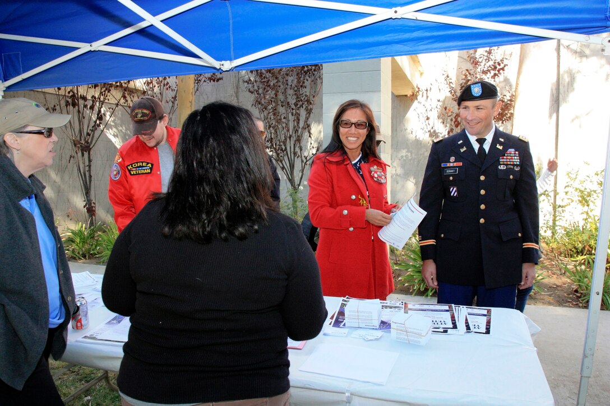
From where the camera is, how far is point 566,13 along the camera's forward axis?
222cm

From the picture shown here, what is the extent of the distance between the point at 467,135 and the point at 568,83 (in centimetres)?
543

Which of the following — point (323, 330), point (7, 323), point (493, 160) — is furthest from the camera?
point (493, 160)

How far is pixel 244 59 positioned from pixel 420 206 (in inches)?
63.8

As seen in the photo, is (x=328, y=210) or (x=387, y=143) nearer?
(x=328, y=210)

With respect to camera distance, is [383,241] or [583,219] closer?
[383,241]

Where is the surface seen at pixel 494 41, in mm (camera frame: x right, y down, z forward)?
(1108, -943, 2502)

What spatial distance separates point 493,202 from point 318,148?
496 centimetres

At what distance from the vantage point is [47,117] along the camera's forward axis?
1.91 metres

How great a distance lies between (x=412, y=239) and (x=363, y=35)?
3654 millimetres

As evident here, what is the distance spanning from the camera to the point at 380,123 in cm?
509

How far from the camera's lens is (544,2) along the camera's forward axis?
2229 millimetres

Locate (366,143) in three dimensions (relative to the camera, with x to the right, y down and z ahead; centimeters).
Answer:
(42, -40, 288)

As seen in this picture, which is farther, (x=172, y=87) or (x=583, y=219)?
(x=172, y=87)

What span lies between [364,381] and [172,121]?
8299mm

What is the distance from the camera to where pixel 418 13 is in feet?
8.13

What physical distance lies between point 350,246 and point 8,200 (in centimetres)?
184

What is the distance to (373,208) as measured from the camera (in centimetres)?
279

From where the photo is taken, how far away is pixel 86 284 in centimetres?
272

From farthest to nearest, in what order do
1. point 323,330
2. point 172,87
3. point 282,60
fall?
point 172,87 → point 282,60 → point 323,330

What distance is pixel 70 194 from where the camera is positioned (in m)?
7.82

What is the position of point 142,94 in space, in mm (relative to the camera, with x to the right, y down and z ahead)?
(-3178, -2130, 8391)

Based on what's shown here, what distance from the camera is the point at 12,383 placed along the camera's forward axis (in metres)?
1.55
